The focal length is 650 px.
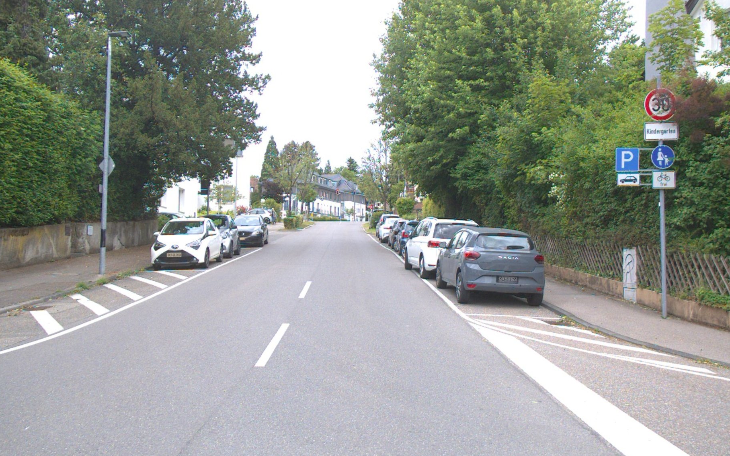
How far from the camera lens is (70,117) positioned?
19.1 metres

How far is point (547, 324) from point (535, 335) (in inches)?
46.0

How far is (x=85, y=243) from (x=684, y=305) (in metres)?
18.4

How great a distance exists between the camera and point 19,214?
17.3 metres

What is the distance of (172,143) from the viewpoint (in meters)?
22.7

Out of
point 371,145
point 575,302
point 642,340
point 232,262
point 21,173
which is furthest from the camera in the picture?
point 371,145

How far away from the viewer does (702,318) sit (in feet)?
36.8

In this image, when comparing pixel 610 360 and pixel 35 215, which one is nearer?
pixel 610 360

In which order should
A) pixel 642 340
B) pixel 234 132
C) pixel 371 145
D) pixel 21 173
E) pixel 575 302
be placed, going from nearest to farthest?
pixel 642 340, pixel 575 302, pixel 21 173, pixel 234 132, pixel 371 145

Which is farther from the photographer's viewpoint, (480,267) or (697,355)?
(480,267)

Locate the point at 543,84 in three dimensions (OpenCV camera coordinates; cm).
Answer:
(594, -454, 2155)

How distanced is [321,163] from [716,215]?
6014 centimetres

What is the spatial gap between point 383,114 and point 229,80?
9732mm

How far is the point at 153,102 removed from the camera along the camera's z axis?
21914mm

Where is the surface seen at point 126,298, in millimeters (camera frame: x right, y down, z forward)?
(-4813, 1363, 13092)

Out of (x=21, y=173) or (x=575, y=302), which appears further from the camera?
(x=21, y=173)

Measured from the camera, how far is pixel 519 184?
21.5 meters

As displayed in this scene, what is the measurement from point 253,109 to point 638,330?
2202 cm

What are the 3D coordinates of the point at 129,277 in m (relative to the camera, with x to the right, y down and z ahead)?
(-6.24, 1.26, 17.16)

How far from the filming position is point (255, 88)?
3046 centimetres

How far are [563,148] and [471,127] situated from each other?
11992 millimetres

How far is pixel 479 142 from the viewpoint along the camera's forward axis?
27437 mm

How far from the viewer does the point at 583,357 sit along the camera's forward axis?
836cm
